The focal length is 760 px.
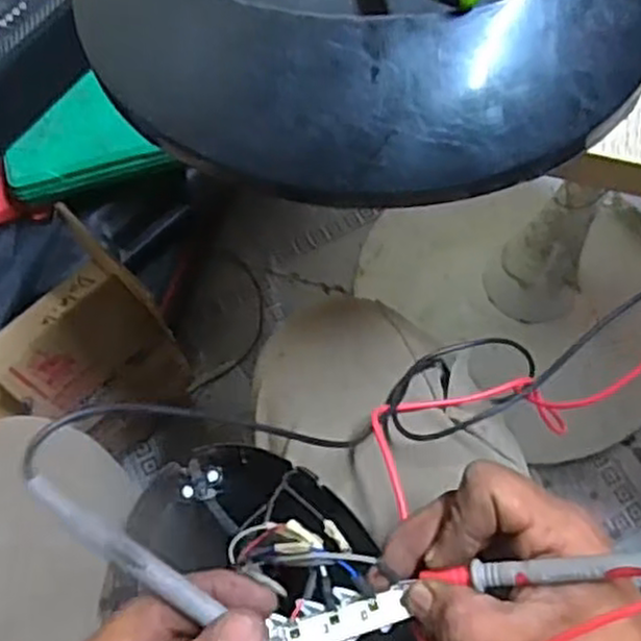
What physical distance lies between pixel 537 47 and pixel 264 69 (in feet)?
0.415

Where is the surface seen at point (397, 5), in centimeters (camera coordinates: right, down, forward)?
(4.0, -16.3, 38.3)

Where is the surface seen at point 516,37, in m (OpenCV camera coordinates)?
(0.089, -0.129, 0.335)

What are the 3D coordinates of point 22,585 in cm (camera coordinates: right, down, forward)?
(-15.7, 13.9, 41.6)

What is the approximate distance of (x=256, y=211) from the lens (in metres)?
1.162

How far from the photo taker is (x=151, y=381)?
86.4 cm

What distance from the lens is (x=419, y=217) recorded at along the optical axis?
3.781ft

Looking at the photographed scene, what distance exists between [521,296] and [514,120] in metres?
0.707

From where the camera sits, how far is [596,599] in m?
0.320

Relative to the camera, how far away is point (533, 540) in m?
0.334

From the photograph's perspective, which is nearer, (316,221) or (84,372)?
(84,372)

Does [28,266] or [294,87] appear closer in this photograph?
[294,87]

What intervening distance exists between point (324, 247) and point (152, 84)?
31.75 inches

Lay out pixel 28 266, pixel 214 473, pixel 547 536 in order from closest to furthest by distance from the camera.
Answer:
pixel 547 536
pixel 214 473
pixel 28 266

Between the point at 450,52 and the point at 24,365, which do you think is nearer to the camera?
the point at 450,52

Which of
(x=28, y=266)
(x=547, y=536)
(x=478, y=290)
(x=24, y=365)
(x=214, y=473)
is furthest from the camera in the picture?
(x=478, y=290)

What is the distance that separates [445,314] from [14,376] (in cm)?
58.4

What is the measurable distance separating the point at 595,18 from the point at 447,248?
30.96 inches

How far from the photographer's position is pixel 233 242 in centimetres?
115.0

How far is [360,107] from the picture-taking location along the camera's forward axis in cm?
33.6

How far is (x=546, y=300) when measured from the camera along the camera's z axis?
3.315 ft

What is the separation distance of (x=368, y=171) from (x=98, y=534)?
0.186 m

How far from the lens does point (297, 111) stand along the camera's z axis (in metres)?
0.344
